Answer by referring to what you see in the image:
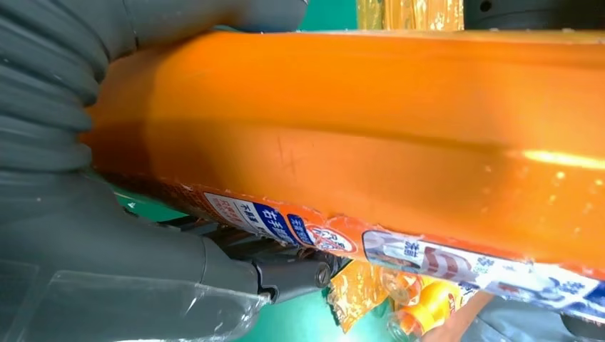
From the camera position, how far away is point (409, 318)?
533 mm
